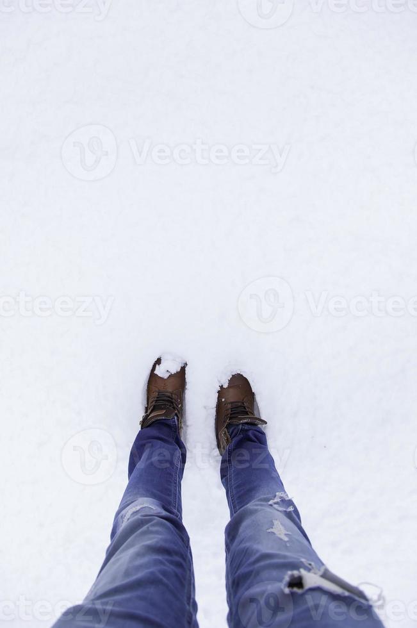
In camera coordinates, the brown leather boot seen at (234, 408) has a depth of 1.32 m.
